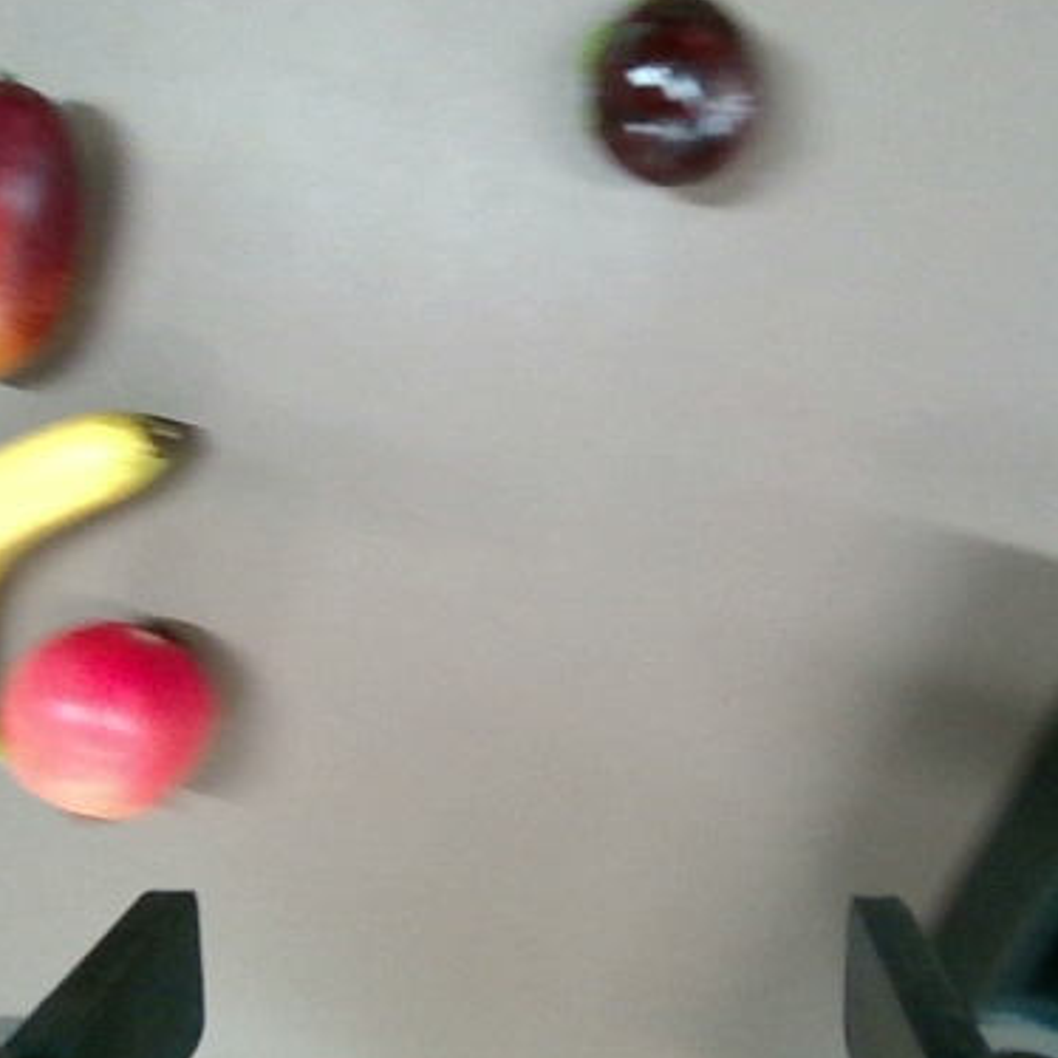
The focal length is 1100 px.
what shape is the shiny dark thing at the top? roundish, like a ball
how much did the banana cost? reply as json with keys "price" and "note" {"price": null, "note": "can't tell the price from a photo"}
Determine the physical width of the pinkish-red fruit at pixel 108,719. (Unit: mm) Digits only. 82
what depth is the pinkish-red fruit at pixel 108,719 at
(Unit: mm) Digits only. 422
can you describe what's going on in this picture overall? a few fruit-like items are spread out on a plain greyish surface, mostly along the left side, with a shiny dark red round one near the top. two dark gripper fingers poke in at the bottom corners, and there's a shadow on the right. the gripper isn't holding anything.
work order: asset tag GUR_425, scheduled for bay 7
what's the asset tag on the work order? GUR_425
